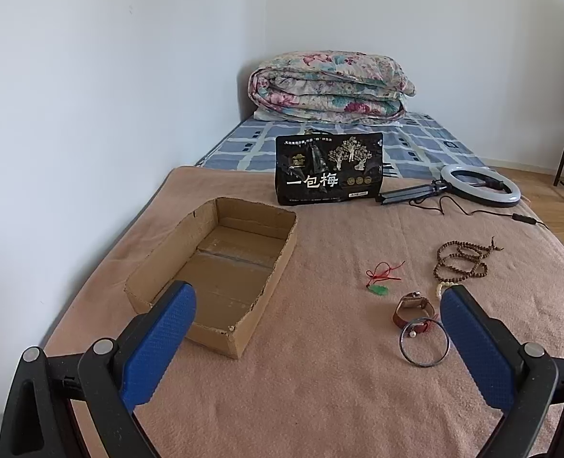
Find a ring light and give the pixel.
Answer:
(480, 184)

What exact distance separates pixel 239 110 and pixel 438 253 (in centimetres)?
107.7

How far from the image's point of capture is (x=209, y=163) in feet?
2.83

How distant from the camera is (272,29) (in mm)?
1418

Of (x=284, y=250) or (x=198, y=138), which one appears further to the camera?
(x=198, y=138)

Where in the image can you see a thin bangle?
(425, 345)

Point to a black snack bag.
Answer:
[330, 174]

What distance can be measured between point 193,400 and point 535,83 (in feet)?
7.75

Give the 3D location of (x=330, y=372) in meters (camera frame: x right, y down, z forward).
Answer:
(0.052, 0.170, 0.317)

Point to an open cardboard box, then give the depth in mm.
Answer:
(218,268), 463 mm

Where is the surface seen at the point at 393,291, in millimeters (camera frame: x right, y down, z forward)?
(165, 97, 417)

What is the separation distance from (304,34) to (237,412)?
1.73m

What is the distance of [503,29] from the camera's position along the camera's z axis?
1137mm

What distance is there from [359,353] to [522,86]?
208.8cm

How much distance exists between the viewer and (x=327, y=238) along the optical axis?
0.54m

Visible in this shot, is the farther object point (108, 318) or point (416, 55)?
point (416, 55)

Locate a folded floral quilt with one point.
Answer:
(331, 88)

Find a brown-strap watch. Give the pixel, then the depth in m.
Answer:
(415, 306), 0.386 m

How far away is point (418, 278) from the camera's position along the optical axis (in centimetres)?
43.5

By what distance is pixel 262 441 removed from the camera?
0.25 metres

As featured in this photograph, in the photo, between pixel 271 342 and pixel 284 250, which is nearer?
pixel 271 342

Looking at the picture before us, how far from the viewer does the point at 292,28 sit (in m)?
1.40

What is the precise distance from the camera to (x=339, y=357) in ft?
1.09
